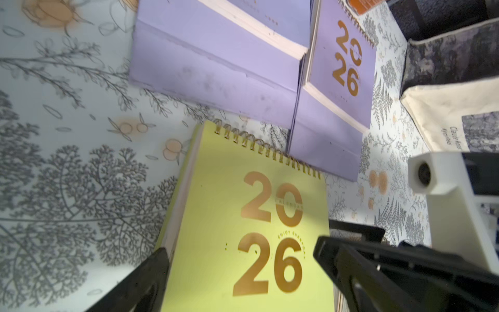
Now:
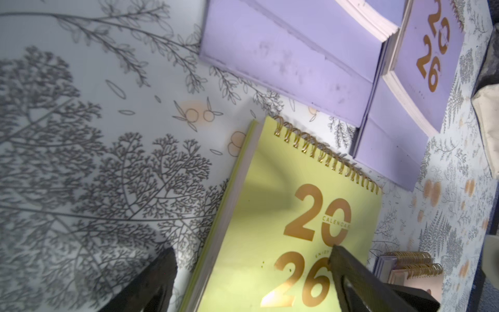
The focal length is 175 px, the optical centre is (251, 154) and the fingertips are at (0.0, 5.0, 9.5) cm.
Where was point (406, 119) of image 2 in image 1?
[334, 120]
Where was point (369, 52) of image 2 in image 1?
[289, 68]
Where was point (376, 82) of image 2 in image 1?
[299, 92]
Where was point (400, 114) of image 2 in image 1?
[327, 115]
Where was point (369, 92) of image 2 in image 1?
[294, 100]
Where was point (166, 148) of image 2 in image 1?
[102, 157]
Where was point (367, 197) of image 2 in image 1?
[311, 181]
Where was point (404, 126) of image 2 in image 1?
[334, 125]
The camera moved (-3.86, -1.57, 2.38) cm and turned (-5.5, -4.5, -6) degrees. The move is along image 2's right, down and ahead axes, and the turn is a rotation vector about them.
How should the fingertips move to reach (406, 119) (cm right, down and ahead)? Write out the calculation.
Match in image 1: (334, 120)
Lens distortion: small
Without the rotation = (334, 120) rotated by (5.5, 4.5, 6) degrees = (358, 111)
Parallax in x = 358 - 406 = -48 px
Pixels from centre = 358 - 251 = 107 px
Depth = (focal length × move right - pixels from centre × move ahead) / parallax = (175 × (-3.86) - 107 × 2.38) / (-48) = (-675.5 - 254.66) / (-48) = -930.16 / (-48) = 19.4 cm
Right of the camera ≈ 17.1 cm
Down from the camera ≈ -3.7 cm
From the fingertips = (right, down, depth) - fingertips = (17.1, -3.7, 19.4) - (0.0, 5.0, 9.5) = (17.1, -8.7, 9.9) cm
Is that point where the fingertips would close? no
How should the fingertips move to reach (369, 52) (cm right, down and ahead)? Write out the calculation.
Match in image 1: (289, 68)
Lens distortion: small
Without the rotation = (289, 68) rotated by (5.5, 4.5, 6) degrees = (317, 49)
Parallax in x = 317 - 369 = -52 px
Pixels from centre = 317 - 251 = 66 px
Depth = (focal length × move right - pixels from centre × move ahead) / parallax = (175 × (-3.86) - 66 × 2.38) / (-52) = (-675.5 - 157.08) / (-52) = -832.58 / (-52) = 16.0 cm
Right of the camera ≈ 10.8 cm
Down from the camera ≈ -8.8 cm
From the fingertips = (right, down, depth) - fingertips = (10.8, -8.8, 16.0) - (0.0, 5.0, 9.5) = (10.8, -13.8, 6.5) cm
Is that point where the fingertips would close? no
